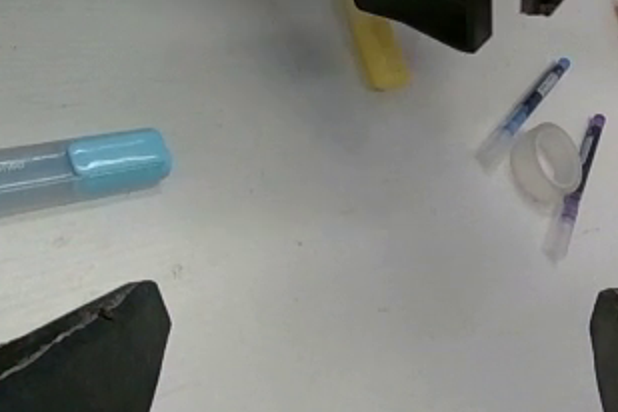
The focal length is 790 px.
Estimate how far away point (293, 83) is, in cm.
41.7
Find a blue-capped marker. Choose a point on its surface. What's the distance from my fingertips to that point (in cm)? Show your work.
Where the fingertips would meet: at (374, 303), depth: about 14.9 cm
Blue-capped marker: at (3, 181), depth: about 29.4 cm
Ahead = object depth - fingertip depth = 29.4 - 14.9 = 14.5 cm
Right of the fingertips: about -14.5 cm
Down from the fingertips: about -3.0 cm
Straight-line distance = sqrt(ahead^2 + right^2 + down^2) = sqrt(14.5^2 + (-14.5)^2 + (-3.0)^2) = 20.7 cm
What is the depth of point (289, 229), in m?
0.385
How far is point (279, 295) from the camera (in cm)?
36.9
